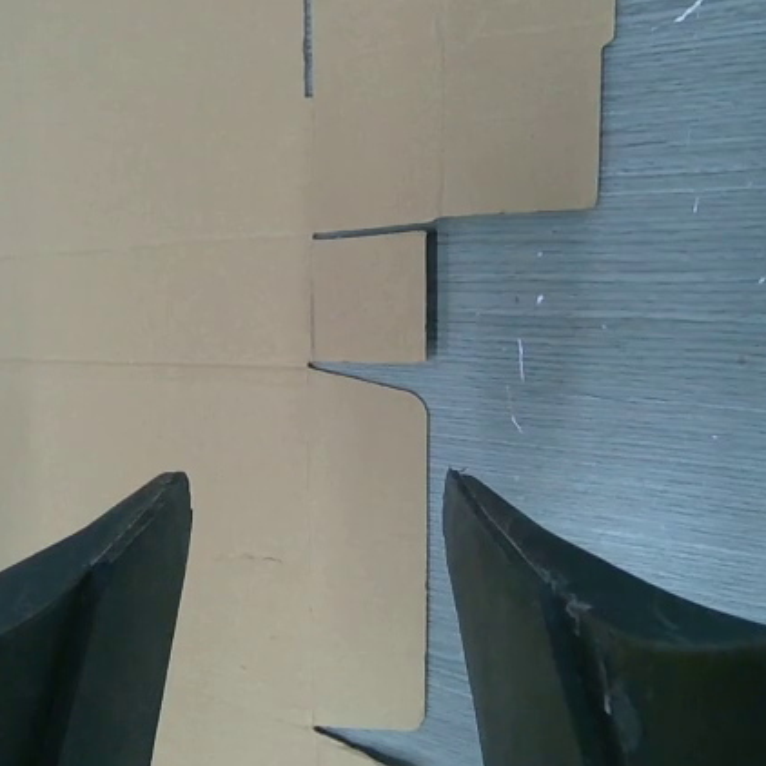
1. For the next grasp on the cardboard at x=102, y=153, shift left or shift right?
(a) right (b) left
(b) left
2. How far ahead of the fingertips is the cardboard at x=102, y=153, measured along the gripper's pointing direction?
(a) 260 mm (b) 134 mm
(a) 260 mm
